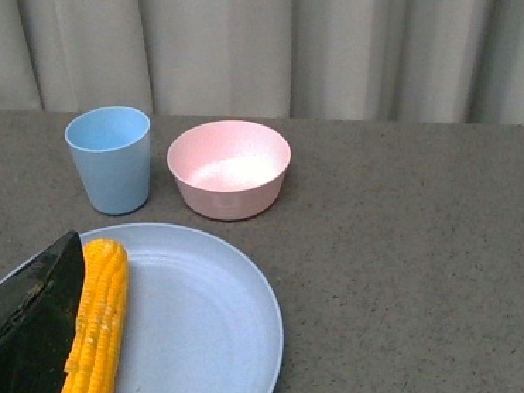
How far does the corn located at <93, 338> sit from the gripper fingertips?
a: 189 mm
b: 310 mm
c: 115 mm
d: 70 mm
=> b
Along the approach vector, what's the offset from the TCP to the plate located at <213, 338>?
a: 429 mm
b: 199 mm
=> b
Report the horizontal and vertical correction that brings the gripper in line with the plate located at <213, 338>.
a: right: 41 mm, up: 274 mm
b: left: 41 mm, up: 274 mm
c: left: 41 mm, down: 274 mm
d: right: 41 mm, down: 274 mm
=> c
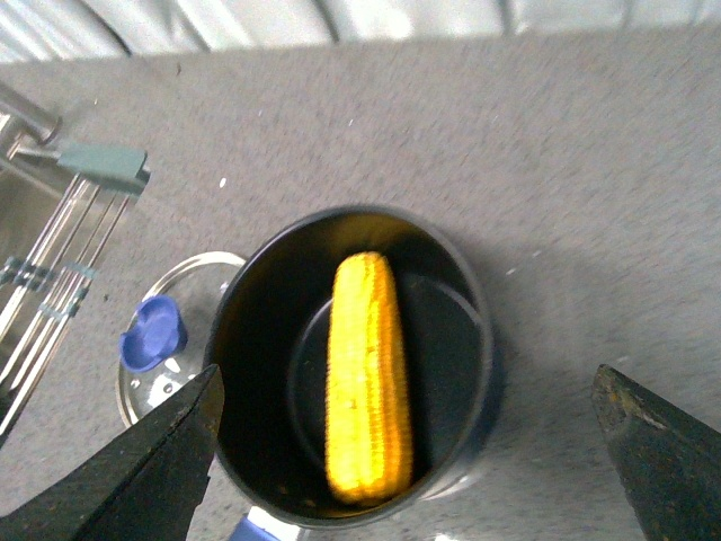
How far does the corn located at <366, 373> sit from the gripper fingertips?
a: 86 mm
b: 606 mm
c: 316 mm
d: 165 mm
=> d
